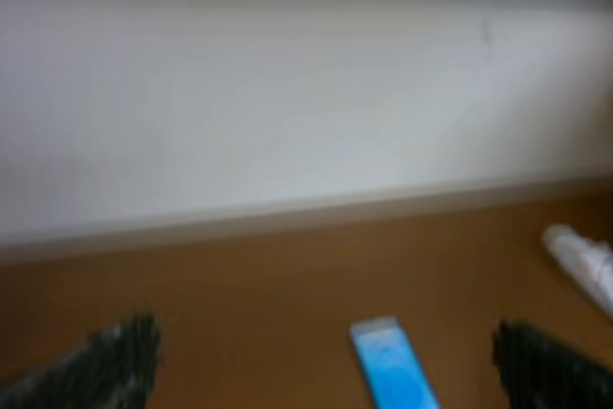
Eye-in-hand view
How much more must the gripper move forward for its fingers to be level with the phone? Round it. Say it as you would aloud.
twenty-six centimetres
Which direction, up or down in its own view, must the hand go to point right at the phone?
down
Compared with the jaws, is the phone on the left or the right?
right
